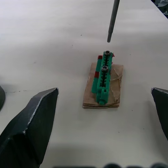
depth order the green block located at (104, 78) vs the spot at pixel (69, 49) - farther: The spot at pixel (69, 49)
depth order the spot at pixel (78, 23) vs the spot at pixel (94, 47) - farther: The spot at pixel (78, 23)
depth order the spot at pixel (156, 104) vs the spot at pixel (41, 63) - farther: The spot at pixel (41, 63)
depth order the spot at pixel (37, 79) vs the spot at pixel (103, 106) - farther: The spot at pixel (37, 79)
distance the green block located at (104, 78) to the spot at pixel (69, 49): 6.6 cm
